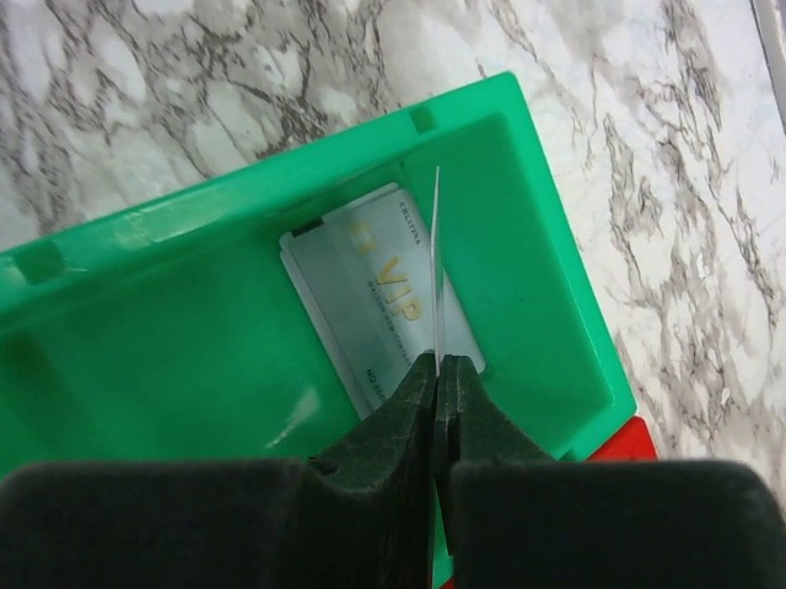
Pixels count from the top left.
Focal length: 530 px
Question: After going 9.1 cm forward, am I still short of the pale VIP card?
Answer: no

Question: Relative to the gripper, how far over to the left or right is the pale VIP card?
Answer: 3.5 cm to the left

